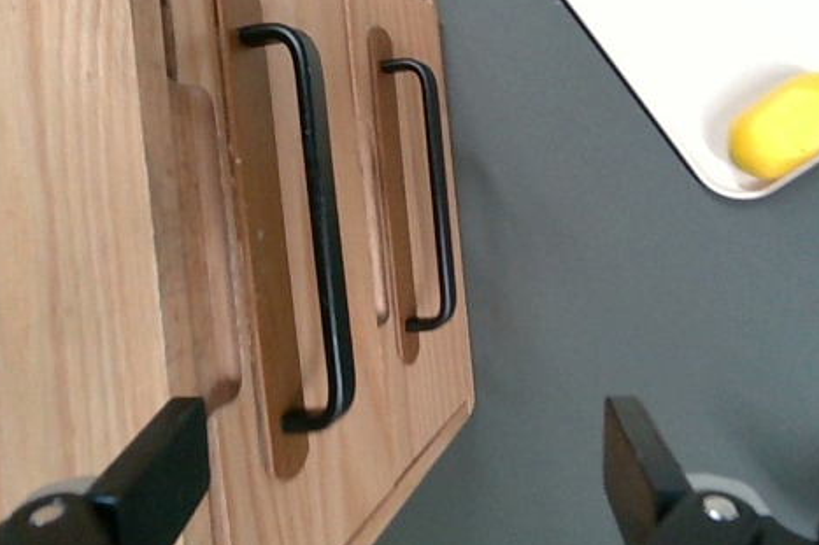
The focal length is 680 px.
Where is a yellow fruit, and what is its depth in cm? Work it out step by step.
Location: (805, 114)
Opposite edges: (771, 92), (813, 155)
Span in pixels = sqrt((813 - 771)^2 + (155 - 92)^2) = 76 px
True span: about 4.7 cm
Depth = focal length * true span / span in pixels = 680 * 4.7 / 76 = 42.1 cm
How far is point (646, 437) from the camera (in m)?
0.119
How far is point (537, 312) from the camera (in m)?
0.528
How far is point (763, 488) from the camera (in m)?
0.480
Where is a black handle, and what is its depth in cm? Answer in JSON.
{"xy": [299, 421], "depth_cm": 27.5}
